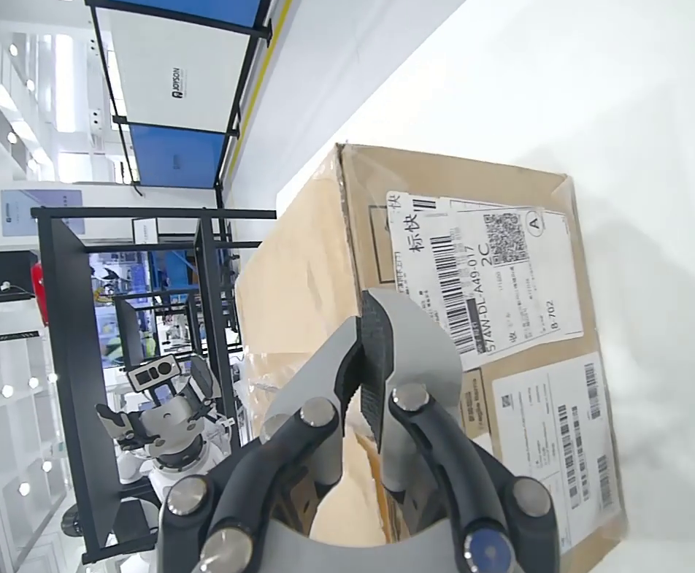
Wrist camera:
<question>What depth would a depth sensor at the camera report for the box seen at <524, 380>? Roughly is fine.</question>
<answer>Approximately 176 mm</answer>
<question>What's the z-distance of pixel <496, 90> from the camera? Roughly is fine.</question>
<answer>Approximately 261 mm</answer>
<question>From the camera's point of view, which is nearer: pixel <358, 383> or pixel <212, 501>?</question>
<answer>Pixel <212, 501></answer>
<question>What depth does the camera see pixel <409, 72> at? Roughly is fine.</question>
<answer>Approximately 354 mm</answer>
